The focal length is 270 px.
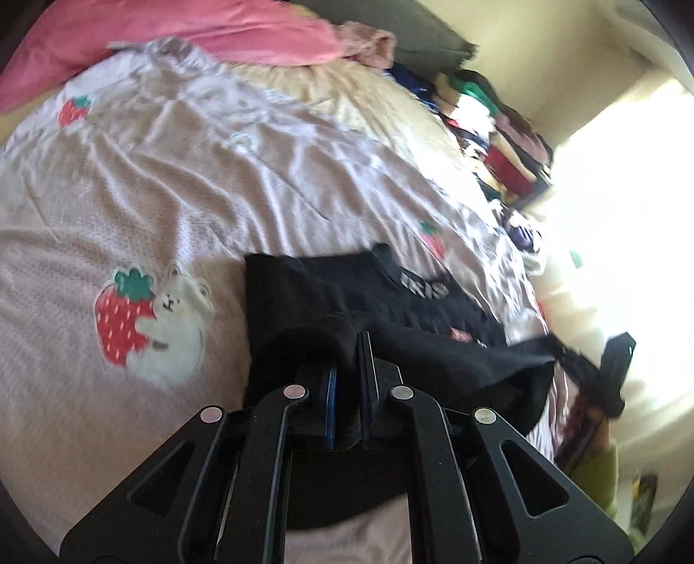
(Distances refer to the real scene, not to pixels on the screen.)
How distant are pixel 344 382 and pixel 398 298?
194 millimetres

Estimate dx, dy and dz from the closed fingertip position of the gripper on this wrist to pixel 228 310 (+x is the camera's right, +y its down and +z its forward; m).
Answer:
(-0.087, -0.010, 0.053)

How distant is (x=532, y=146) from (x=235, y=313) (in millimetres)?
2053

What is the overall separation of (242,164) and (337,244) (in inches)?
5.27

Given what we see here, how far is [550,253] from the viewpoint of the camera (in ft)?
4.872

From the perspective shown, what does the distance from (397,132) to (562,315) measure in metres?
1.590

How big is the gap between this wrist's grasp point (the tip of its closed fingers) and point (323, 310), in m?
0.075

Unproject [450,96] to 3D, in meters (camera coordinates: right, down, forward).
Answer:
(0.661, -1.134, 1.313)

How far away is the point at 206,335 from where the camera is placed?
0.546 feet

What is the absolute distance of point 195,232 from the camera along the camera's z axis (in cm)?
19.0

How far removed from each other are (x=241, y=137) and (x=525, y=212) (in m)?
1.942

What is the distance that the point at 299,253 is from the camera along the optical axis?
9.79 inches

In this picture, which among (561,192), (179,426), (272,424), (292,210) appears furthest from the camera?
(561,192)

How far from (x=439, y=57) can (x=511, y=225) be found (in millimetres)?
1256

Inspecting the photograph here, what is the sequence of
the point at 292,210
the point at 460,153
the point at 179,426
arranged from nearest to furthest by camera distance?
the point at 179,426 < the point at 292,210 < the point at 460,153

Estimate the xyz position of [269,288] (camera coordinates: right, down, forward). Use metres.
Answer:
(-0.057, 0.009, 0.191)

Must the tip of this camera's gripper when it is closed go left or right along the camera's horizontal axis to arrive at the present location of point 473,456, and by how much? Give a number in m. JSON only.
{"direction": "right", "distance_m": 0.035}

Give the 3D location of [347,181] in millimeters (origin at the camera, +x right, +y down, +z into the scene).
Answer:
(1, -119, 322)

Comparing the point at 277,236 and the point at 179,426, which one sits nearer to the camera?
the point at 179,426

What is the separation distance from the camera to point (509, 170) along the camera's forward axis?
144.3 cm

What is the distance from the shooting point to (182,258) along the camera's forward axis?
175 mm

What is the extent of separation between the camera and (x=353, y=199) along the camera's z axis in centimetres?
32.1

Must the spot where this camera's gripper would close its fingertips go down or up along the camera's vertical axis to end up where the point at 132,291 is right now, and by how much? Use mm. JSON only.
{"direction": "up", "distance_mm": 24}

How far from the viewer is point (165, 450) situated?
4.6 cm

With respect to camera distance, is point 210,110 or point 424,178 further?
point 424,178

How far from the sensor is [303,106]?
0.397 m

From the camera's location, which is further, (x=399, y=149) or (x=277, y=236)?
(x=399, y=149)
